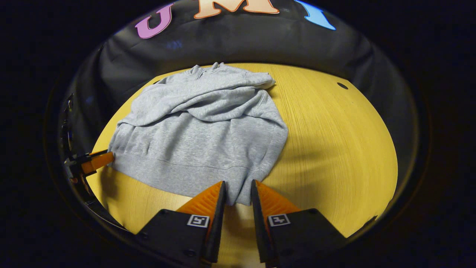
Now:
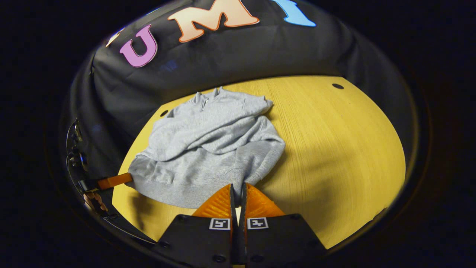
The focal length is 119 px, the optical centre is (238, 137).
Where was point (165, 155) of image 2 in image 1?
[145, 119]
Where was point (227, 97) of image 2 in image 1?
[226, 71]
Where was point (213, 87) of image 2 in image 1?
[213, 62]
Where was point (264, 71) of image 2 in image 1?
[271, 56]
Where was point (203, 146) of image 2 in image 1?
[189, 111]
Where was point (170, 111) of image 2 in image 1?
[163, 79]
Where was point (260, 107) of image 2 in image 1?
[264, 79]
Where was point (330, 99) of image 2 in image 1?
[334, 93]
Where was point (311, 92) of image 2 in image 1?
[315, 83]
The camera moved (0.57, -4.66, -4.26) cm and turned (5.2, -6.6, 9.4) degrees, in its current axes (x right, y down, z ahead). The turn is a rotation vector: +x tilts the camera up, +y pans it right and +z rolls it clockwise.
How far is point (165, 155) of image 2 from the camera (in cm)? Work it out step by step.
Match in image 1: (145, 119)
Lens distortion: too large to triangulate
Depth ~ 28.8 cm
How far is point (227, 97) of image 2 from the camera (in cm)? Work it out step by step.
Match in image 1: (226, 71)
Lens distortion: too large to triangulate
Depth ~ 41.3 cm
